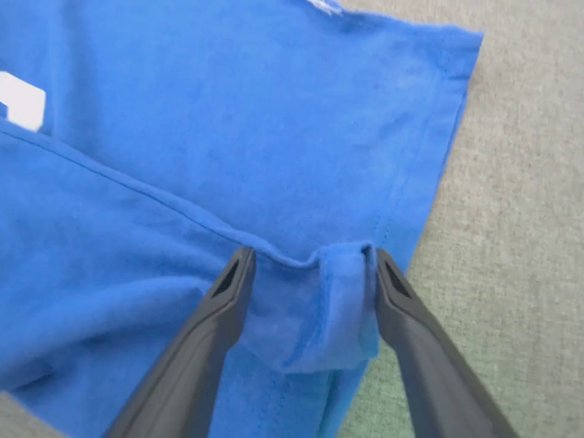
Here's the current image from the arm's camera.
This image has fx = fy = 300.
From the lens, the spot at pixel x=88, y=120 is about 13.7 centimeters away.
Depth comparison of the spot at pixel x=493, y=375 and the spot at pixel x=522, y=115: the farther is the spot at pixel x=522, y=115.
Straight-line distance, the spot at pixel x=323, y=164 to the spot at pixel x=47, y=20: 16.9 centimeters.
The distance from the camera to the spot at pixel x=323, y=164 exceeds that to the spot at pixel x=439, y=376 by 7.0 centimeters.
